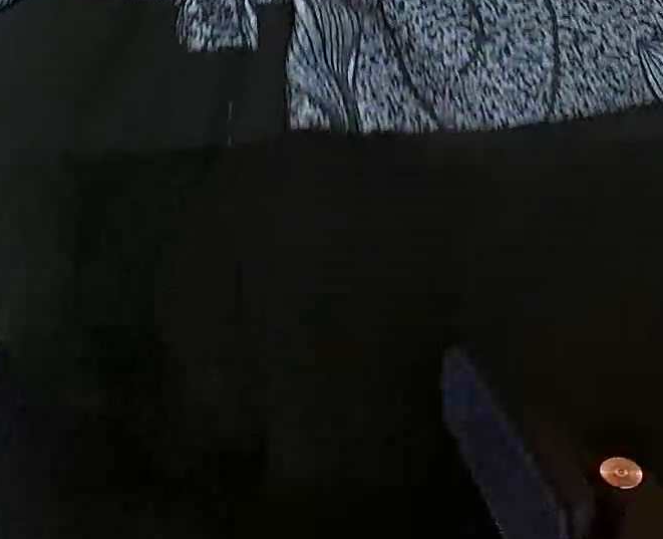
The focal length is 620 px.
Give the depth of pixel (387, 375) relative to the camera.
Pixel (387, 375) sits about 13.3 centimeters away.

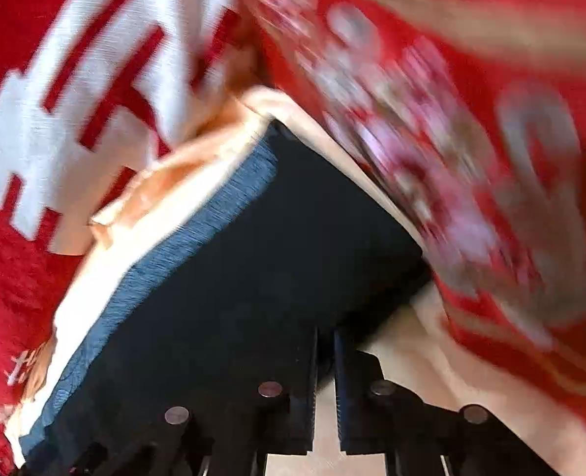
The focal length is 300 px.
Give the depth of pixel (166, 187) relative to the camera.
Pixel (166, 187) sits about 25.1 centimeters away.

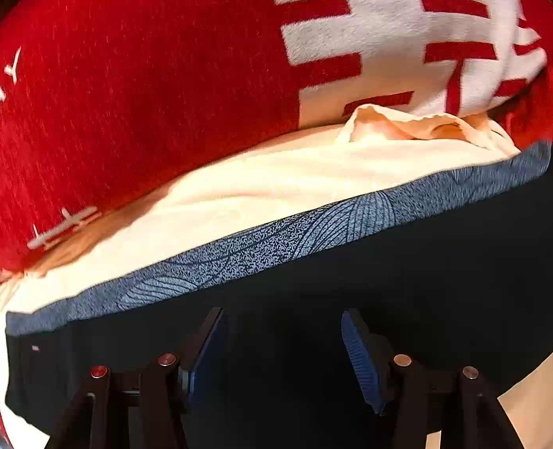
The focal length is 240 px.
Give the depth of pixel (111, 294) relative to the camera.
Pixel (111, 294) sits about 16.1 centimeters away.

